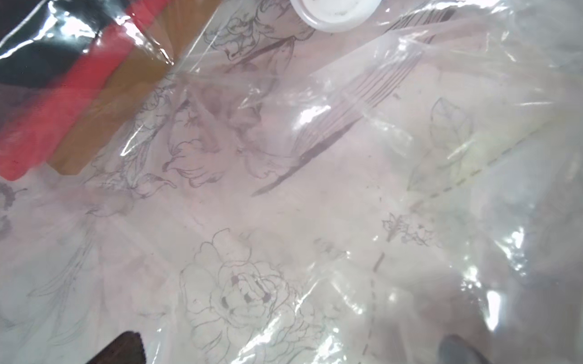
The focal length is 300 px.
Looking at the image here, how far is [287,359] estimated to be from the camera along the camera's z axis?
0.771 ft

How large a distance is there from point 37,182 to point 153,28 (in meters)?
0.183

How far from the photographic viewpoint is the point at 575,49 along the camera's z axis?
20.4cm

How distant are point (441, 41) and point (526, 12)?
5.7 centimetres

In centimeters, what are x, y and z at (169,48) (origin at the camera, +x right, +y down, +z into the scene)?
(-8.9, -9.1, 22.0)

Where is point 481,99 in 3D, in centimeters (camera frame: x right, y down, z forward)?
(13.4, -5.5, 21.3)

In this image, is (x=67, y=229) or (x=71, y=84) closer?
(x=71, y=84)

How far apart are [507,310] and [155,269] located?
0.878 feet

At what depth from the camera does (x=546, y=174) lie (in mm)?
206

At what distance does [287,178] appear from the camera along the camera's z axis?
0.237 m

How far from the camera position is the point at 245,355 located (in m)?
0.241

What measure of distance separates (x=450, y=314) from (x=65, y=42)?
0.994 ft

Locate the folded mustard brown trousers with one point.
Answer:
(94, 116)

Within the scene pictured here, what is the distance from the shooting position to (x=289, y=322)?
9.26 inches

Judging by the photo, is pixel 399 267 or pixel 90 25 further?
pixel 399 267

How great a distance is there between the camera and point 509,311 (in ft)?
0.685

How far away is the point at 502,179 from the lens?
0.691 ft

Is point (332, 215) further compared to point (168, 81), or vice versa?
point (168, 81)
